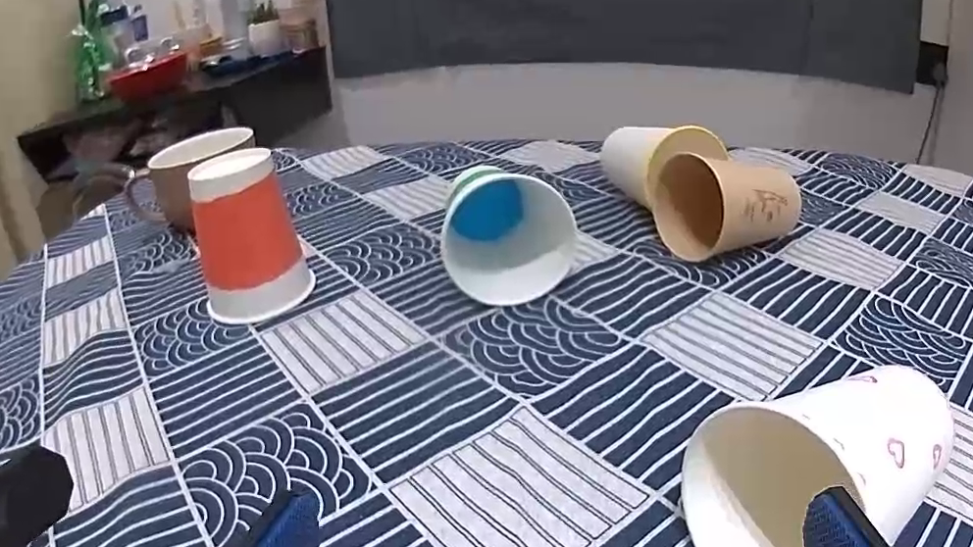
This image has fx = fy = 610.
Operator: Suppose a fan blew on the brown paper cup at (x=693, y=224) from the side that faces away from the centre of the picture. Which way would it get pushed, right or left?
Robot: left
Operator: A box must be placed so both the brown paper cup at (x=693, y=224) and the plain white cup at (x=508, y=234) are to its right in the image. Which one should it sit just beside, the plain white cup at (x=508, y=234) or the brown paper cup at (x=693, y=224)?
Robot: the plain white cup
